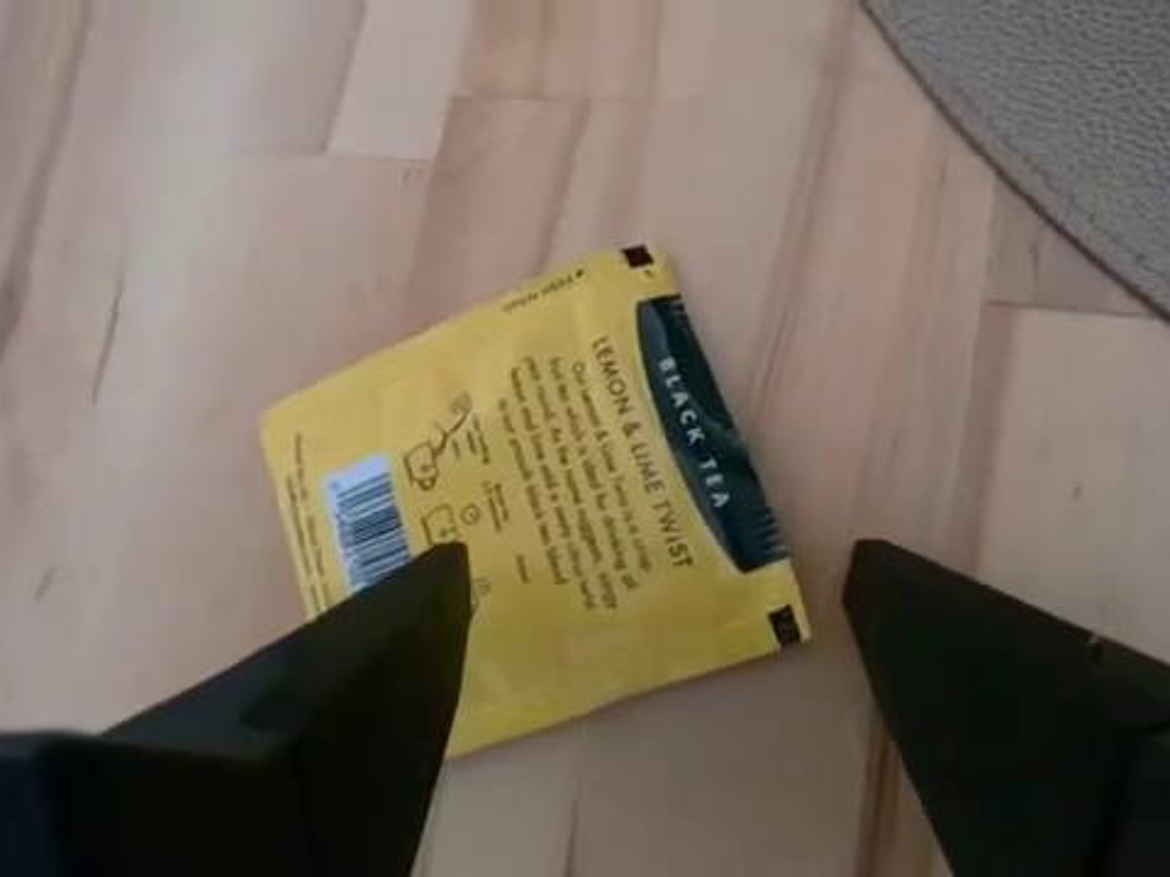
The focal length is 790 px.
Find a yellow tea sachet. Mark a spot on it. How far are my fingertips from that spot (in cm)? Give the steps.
Where the fingertips would meet: pixel (669, 583), depth ≈ 11.0 cm
Yellow tea sachet: pixel (530, 495), depth ≈ 11.7 cm
Ahead = object depth - fingertip depth = 11.7 - 11.0 = 0.7 cm
Right of the fingertips ≈ -2.0 cm
Down from the fingertips ≈ -1.2 cm
Distance = √(ahead² + right² + down²) = √(0.7² + (-2.0)² + (-1.2)²) = 2.4 cm
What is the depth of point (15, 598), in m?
0.145
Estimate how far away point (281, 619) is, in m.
0.131
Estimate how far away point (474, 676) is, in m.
0.116
